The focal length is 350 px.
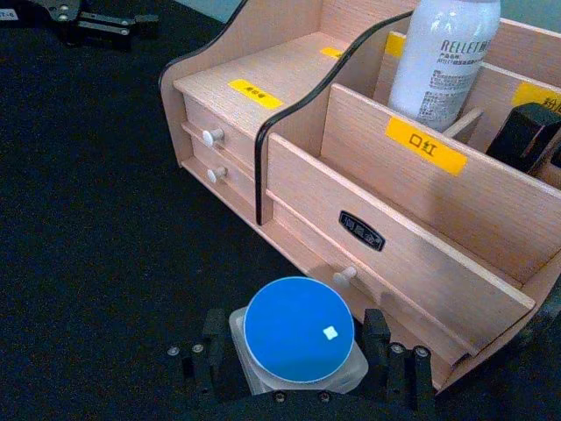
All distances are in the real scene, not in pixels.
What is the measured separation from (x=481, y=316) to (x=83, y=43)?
32.9 centimetres

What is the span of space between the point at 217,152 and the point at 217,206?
0.05 metres

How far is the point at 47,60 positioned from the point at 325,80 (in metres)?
0.43

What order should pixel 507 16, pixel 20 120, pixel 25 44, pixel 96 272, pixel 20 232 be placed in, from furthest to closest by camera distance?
pixel 25 44
pixel 20 120
pixel 507 16
pixel 20 232
pixel 96 272

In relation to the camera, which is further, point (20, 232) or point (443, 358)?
point (20, 232)

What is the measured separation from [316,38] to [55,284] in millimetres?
311

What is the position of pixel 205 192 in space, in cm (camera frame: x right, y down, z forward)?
(-6.4, -1.6, 30.4)

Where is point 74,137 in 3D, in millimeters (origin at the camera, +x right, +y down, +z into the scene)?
(-210, -76, 352)

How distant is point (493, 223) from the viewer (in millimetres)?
191

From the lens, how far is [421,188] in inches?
8.51

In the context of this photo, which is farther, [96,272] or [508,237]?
[96,272]

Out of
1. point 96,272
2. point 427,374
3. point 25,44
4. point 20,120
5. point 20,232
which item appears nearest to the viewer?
point 427,374

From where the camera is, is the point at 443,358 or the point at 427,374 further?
the point at 443,358

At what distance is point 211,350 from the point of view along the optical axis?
13.8cm

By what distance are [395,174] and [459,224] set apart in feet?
0.16

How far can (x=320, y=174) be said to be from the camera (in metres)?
0.20

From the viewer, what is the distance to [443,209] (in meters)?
0.21

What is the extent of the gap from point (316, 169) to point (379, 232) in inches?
1.94

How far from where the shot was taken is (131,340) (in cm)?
21.5

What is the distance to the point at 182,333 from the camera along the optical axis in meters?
0.22

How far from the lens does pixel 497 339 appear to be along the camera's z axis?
0.508 ft

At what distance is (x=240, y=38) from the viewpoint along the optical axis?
0.29 m

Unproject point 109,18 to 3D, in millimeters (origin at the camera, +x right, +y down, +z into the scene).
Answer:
(-133, -151, 268)
